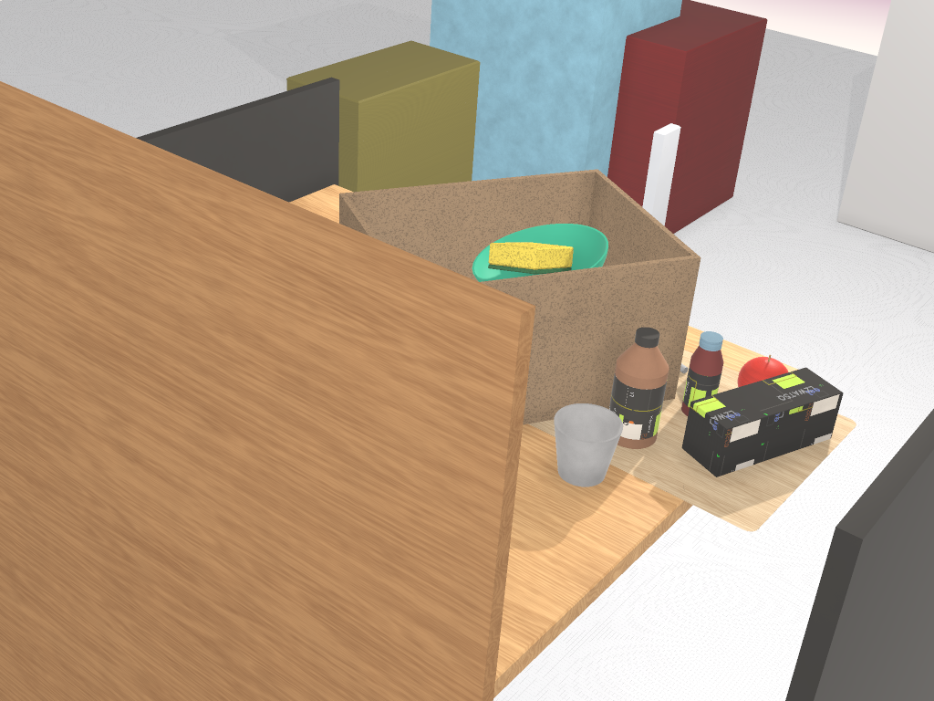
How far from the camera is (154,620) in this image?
1.524 metres

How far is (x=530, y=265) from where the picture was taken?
5.194 ft

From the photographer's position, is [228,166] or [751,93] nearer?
[228,166]

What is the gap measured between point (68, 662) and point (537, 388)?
819 mm

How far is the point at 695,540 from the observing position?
2.551 m

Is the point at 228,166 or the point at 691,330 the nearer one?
the point at 691,330

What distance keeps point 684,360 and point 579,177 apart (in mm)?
312

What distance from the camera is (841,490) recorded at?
2739 mm

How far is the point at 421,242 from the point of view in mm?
1717

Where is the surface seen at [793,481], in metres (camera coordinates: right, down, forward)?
(0.414, 0.166, 1.504)

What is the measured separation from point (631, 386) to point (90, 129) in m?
0.712

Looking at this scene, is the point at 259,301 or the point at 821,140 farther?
the point at 821,140

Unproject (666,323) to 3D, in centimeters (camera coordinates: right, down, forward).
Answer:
(26.5, -3.6, 157.4)

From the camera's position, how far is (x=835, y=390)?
155.6cm

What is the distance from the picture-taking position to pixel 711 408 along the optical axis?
1499mm

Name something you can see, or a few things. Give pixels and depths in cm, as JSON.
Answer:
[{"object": "cup", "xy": [581, 455], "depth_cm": 143.1}, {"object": "sponge", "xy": [530, 257], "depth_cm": 158.2}]

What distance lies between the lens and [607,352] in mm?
1563

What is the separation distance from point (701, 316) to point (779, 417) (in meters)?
1.938
